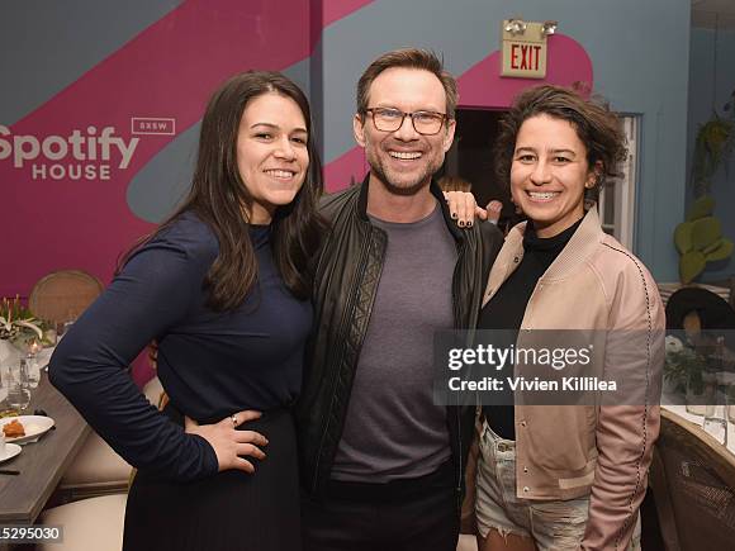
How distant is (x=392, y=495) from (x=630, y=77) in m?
4.65

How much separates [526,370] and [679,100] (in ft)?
15.4

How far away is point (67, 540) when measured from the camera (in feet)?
7.06

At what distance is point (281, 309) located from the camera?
1427 mm

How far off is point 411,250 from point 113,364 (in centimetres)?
86

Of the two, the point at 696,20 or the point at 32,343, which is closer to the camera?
the point at 32,343

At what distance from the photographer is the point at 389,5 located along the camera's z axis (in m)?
4.82

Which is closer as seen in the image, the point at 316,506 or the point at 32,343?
the point at 316,506

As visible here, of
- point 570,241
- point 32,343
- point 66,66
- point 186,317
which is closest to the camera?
point 186,317

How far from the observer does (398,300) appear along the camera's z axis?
172 centimetres

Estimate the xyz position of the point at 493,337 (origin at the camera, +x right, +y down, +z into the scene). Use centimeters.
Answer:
(33, 16, 175)

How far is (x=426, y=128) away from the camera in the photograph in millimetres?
1763

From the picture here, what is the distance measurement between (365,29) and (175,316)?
13.0ft

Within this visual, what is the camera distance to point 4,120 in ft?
16.2

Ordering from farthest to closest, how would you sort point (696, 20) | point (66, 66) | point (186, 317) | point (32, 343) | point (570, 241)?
point (696, 20) > point (66, 66) > point (32, 343) > point (570, 241) > point (186, 317)

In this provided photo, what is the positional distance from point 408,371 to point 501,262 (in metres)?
0.41

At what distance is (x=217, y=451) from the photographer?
4.41 feet

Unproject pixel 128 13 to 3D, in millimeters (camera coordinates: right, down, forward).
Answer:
(-1794, -1970, 5017)

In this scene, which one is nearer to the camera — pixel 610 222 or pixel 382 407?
pixel 382 407

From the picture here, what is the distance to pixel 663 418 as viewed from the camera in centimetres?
157

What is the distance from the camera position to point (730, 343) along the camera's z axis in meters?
3.30

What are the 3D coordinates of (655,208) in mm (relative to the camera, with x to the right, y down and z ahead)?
(2375, -553, 5529)

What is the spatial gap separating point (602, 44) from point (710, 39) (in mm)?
2504
